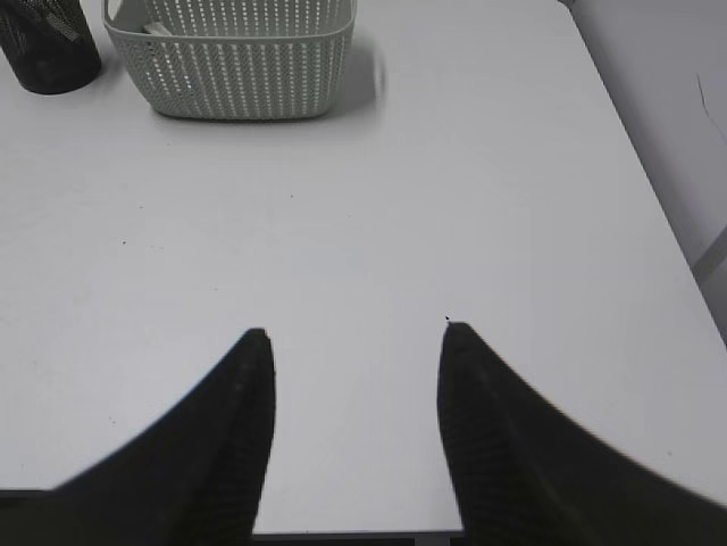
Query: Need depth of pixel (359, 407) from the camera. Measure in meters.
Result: About 0.346 m from the camera.
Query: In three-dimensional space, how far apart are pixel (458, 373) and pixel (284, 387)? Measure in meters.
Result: My estimate is 0.268 m.
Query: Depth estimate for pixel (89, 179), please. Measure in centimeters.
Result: Roughly 45.9 cm from the viewpoint.
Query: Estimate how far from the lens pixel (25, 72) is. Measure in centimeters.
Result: Roughly 51.2 cm.
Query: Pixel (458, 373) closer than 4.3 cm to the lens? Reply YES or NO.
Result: NO.
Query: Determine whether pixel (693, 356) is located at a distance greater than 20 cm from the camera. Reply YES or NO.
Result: YES.
